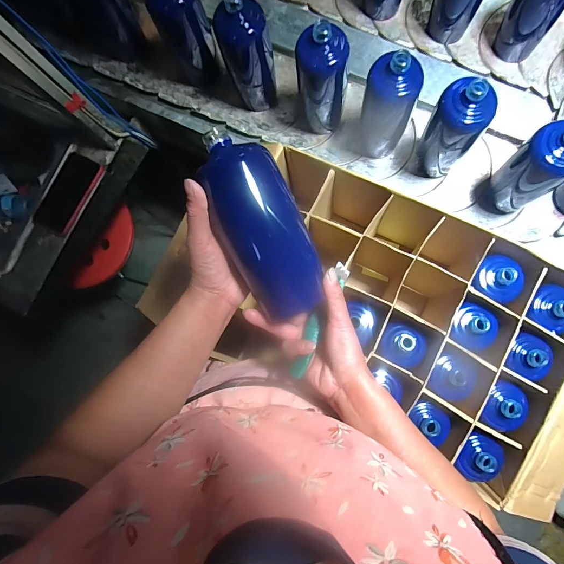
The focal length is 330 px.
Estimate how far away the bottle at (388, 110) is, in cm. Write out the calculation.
Edges: (407, 50), (365, 155)
Real size: about 18.5 cm
Size in pixels = sqrt((407 - 365)^2 + (155 - 50)^2) = 113 px
Distance from the camera = focal length * real size / size in pixels = 330 * 18.5 / 113 = 54.0 cm
